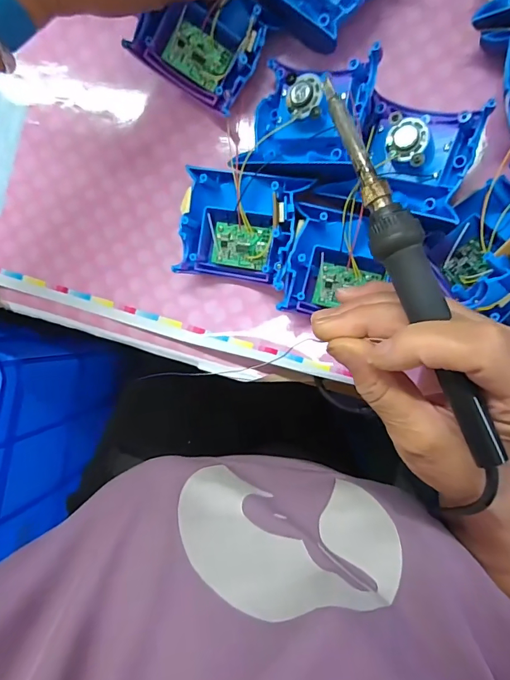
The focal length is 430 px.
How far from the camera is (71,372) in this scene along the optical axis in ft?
2.120

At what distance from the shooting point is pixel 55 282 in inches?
13.75

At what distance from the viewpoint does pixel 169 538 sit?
0.778 feet

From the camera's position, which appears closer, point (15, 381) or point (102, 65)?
point (102, 65)

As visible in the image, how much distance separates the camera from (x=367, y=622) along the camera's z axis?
0.699 ft

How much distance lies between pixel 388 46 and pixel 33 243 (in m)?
0.312

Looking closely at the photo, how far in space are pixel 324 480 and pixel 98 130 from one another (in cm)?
32.6

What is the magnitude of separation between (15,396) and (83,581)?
38.2 cm

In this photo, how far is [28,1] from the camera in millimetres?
212

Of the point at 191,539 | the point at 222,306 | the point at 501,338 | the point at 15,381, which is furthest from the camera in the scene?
the point at 15,381

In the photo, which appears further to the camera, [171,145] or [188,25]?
[171,145]

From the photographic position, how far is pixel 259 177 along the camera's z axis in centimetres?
30.4

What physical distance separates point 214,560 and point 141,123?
31.6 centimetres

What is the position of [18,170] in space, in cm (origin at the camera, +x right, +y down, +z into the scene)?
(-19.2, -13.7, 34.5)

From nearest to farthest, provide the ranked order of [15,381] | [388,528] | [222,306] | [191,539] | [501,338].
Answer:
[501,338] < [191,539] < [388,528] < [222,306] < [15,381]

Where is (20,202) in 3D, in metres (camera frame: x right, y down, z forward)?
(-0.190, -0.112, 0.347)

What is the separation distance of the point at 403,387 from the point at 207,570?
0.468 feet

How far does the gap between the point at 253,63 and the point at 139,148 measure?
107 millimetres

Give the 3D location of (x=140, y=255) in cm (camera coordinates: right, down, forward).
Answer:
(-9.2, -6.8, 34.2)

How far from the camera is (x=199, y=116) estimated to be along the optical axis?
33.1 cm

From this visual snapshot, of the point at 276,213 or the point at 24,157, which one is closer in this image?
the point at 276,213

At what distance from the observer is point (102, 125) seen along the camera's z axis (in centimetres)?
34.0

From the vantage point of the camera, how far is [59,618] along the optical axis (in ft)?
0.605
